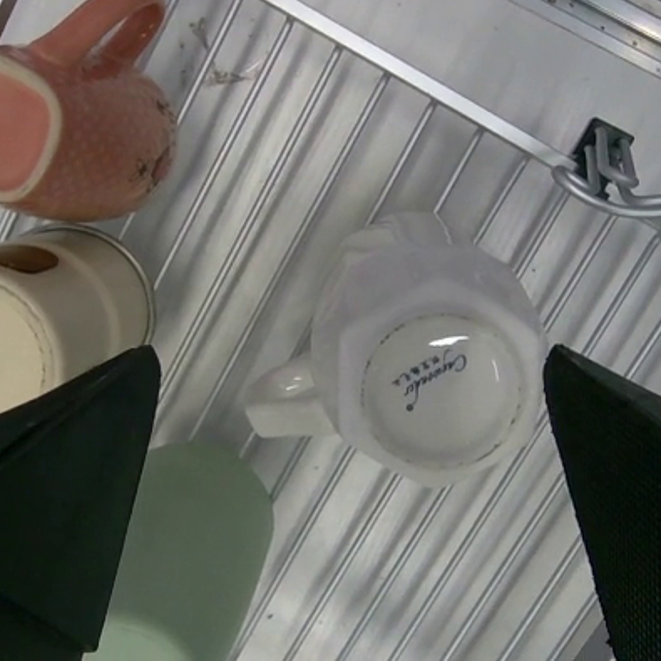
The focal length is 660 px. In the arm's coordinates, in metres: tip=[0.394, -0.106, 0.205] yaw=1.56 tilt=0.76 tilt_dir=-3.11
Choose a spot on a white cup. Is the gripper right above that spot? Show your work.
White cup: at (419, 368)
Going straight down, the gripper lands at: (352, 316)
Gap right in the image ≈ 0.019 m
Gap up in the image ≈ -0.014 m
Image right, in the arm's axes = (cos(yaw), sin(yaw)) = (cos(1.56), sin(1.56)) = (0.011, 1.000)
Image up, in the arm's axes = (-sin(yaw), cos(yaw)) = (-1.000, 0.011)
Move = gap right * image right + gap up * image up = 0.019 * (0.011, 1.000) + (-0.014) * (-1.000, 0.011) = (0.014, 0.019) m
Target = tip + move = (0.394, -0.106) + (0.014, 0.019) = (0.408, -0.087) m
Length of the move = sqrt(0.014^2 + 0.019^2) = 0.024 m
Lined up (within 0.02 m)? 0.024 >= 0.02, so no
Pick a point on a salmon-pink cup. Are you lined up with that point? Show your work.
Salmon-pink cup: at (51, 126)
Going straight down, the gripper lands at: (352, 316)
Gap right in the image ≈ -0.094 m
Gap up in the image ≈ 0.055 m
Image right, in the arm's axes = (cos(yaw), sin(yaw)) = (cos(1.56), sin(1.56)) = (0.011, 1.000)
Image up, in the arm's axes = (-sin(yaw), cos(yaw)) = (-1.000, 0.011)
Move = gap right * image right + gap up * image up = -0.094 * (0.011, 1.000) + 0.055 * (-1.000, 0.011) = (-0.056, -0.093) m
Target = tip + move = (0.394, -0.106) + (-0.056, -0.093) = (0.338, -0.199) m
Length of the move = sqrt((-0.056)^2 + (-0.093)^2) = 0.109 m
Lined up (within 0.02 m)? 0.109 >= 0.02, so no
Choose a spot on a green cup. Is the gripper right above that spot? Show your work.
Green cup: at (199, 527)
Going straight down, the gripper lands at: (352, 316)
Gap right in the image ≈ -0.061 m
Gap up in the image ≈ -0.095 m
Image right, in the arm's axes = (cos(yaw), sin(yaw)) = (cos(1.56), sin(1.56)) = (0.011, 1.000)
Image up, in the arm's axes = (-sin(yaw), cos(yaw)) = (-1.000, 0.011)
Move = gap right * image right + gap up * image up = -0.061 * (0.011, 1.000) + (-0.095) * (-1.000, 0.011) = (0.094, -0.062) m
Target = tip + move = (0.394, -0.106) + (0.094, -0.062) = (0.488, -0.168) m
Length of the move = sqrt(0.094^2 + (-0.062)^2) = 0.113 m
Lined up (within 0.02 m)? 0.113 >= 0.02, so no
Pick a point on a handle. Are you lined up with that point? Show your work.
Handle: at (129, 4)
Going straight down, the gripper lands at: (352, 316)
Gap right in the image ≈ -0.081 m
Gap up in the image ≈ 0.100 m
Image right, in the arm's axes = (cos(yaw), sin(yaw)) = (cos(1.56), sin(1.56)) = (0.011, 1.000)
Image up, in the arm's axes = (-sin(yaw), cos(yaw)) = (-1.000, 0.011)
Move = gap right * image right + gap up * image up = -0.081 * (0.011, 1.000) + 0.100 * (-1.000, 0.011) = (-0.101, -0.080) m
Target = tip + move = (0.394, -0.106) + (-0.101, -0.080) = (0.293, -0.186) m
Length of the move = sqrt((-0.101)^2 + (-0.080)^2) = 0.129 m
Lined up (within 0.02 m)? 0.129 >= 0.02, so no
